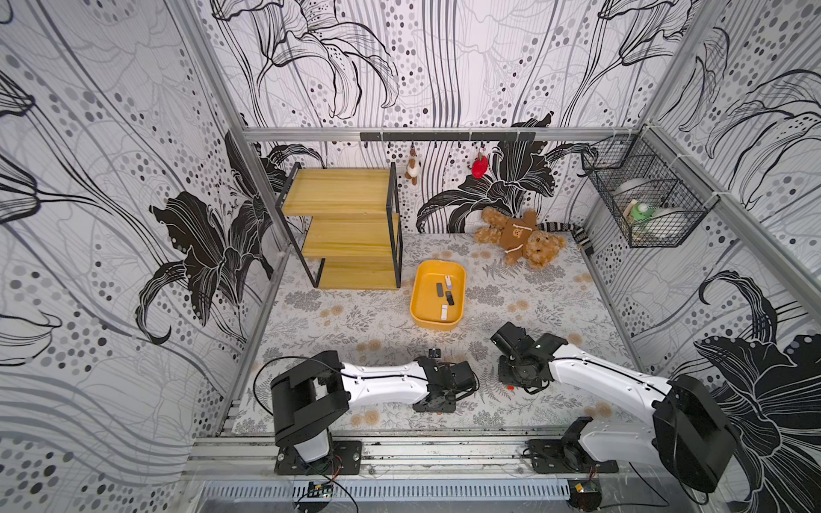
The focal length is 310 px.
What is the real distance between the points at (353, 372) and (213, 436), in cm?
64.8
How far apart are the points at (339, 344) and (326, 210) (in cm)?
40.9
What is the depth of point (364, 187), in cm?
87.4
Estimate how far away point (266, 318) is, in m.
1.021
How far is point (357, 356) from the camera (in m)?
0.926
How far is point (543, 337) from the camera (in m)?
0.640
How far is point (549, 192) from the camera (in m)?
1.136
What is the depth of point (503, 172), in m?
1.075
